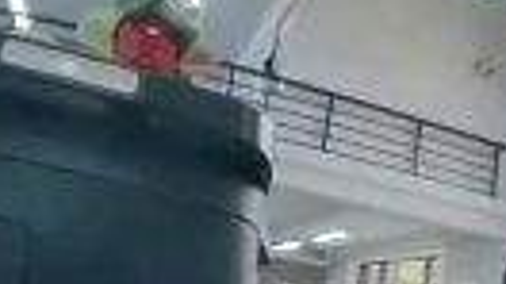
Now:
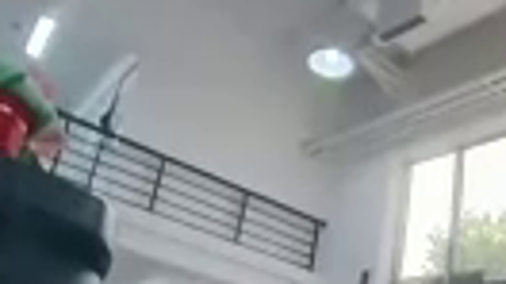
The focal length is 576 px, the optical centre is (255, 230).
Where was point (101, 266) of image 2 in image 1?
[263, 180]
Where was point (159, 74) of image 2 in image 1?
[317, 13]
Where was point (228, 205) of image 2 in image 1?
[402, 136]
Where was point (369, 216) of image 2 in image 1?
out of view
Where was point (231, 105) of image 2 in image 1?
[394, 33]
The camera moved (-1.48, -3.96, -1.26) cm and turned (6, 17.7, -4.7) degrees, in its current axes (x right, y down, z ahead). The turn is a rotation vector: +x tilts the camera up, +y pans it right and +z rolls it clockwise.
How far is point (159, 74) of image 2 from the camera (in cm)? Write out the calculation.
In image 1: (317, 13)
Lens distortion: too large to triangulate
Depth ≈ 644.9 cm
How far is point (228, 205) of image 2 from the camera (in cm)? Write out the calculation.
In image 1: (402, 136)
Lens distortion: small
With the camera's turn undone = (402, 136) rotated by (-6, -17.7, 4.7) degrees = (225, 204)
Disparity in x = 225 − 228 = -3 px, too small to triangulate
Depth ≈ 694.4 cm
